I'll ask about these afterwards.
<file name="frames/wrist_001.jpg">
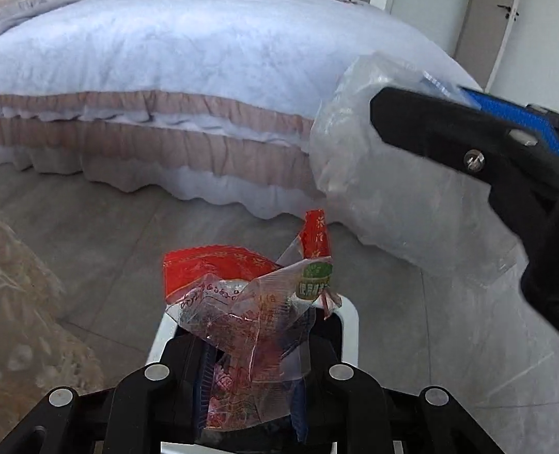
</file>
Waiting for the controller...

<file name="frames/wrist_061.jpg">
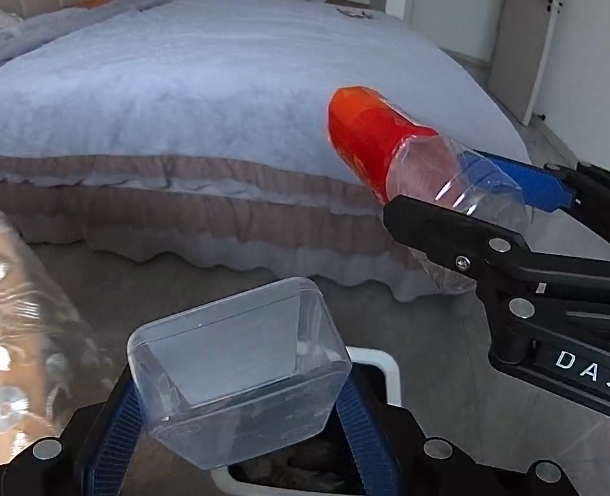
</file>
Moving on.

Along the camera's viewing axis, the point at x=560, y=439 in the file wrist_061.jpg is 71.4 cm out.
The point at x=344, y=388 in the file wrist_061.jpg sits 10.7 cm from the camera.
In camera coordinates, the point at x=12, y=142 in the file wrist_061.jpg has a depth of 74.2 cm.
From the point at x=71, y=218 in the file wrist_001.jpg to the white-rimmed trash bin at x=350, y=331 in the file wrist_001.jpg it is 77.5 cm.
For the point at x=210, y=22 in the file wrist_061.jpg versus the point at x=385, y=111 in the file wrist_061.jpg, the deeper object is the point at x=210, y=22 in the file wrist_061.jpg.
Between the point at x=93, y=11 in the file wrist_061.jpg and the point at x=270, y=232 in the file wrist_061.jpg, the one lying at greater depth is the point at x=93, y=11 in the file wrist_061.jpg.
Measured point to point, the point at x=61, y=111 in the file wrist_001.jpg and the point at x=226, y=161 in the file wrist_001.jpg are 46.6 cm apart.
